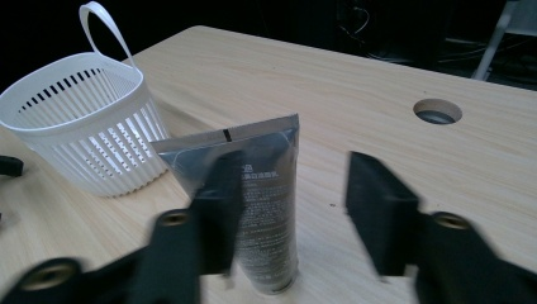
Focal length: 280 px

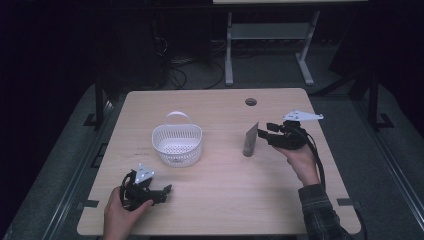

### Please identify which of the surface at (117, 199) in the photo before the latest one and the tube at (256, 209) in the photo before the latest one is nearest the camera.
That's the tube at (256, 209) in the photo before the latest one.

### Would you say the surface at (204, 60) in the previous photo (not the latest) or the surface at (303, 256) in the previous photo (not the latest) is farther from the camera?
The surface at (204, 60) in the previous photo (not the latest), I'd say.

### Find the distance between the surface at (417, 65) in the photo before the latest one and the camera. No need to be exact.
Looks like 142 centimeters.

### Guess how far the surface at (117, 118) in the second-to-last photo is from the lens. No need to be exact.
Estimated at 23 centimeters.

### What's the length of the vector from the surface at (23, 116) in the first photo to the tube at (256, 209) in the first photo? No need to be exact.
About 30 centimeters.

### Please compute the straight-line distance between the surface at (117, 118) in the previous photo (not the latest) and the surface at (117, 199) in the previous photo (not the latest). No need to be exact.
Somewhere around 10 centimeters.

